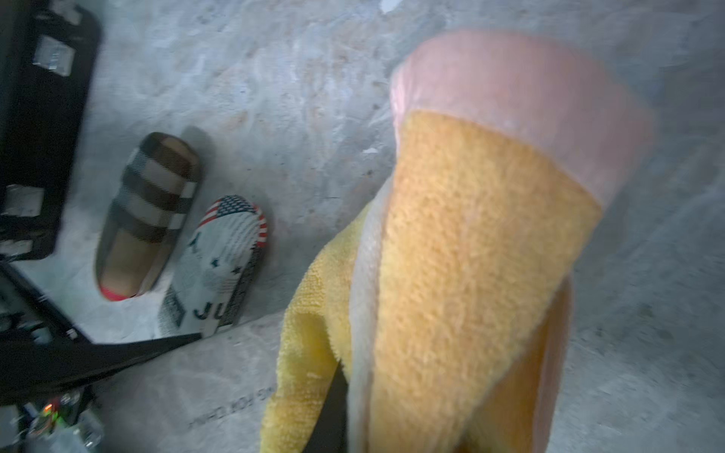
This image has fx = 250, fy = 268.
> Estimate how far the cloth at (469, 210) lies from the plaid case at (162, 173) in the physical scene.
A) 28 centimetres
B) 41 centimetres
A)
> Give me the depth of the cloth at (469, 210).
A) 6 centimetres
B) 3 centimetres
A)
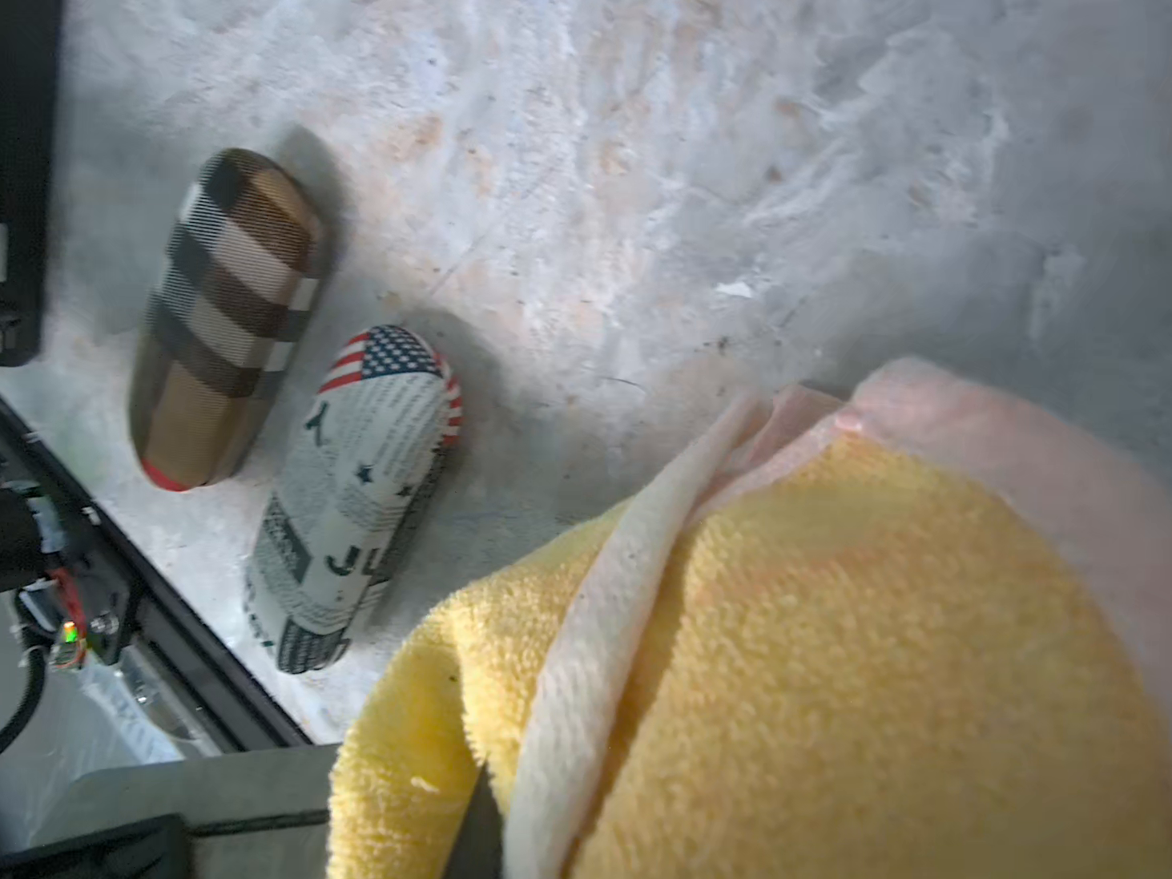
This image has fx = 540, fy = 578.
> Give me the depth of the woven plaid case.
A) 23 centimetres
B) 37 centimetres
A)
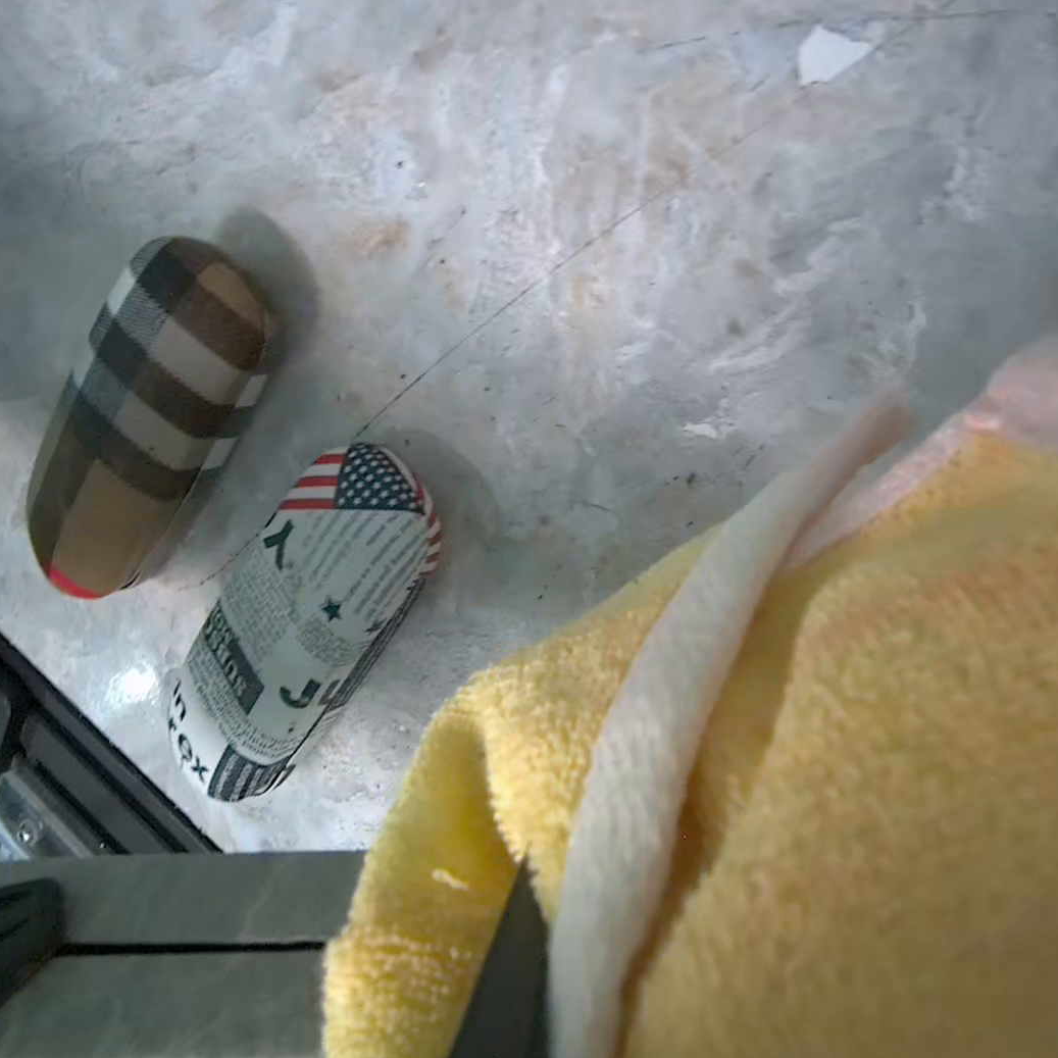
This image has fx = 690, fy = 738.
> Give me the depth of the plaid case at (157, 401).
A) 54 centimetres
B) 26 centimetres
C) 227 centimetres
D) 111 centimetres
B)
